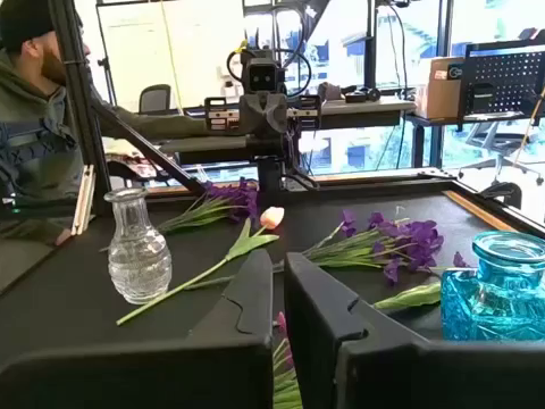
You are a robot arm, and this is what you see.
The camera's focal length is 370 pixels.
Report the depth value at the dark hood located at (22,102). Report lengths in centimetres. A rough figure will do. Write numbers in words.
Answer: seventy-seven centimetres
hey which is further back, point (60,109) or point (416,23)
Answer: point (416,23)
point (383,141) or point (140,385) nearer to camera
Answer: point (140,385)
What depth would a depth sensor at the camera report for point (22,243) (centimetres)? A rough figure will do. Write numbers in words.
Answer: sixty-seven centimetres
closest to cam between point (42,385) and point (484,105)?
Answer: point (42,385)
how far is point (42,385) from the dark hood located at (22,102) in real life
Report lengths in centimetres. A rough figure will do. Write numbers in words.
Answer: ninety-four centimetres
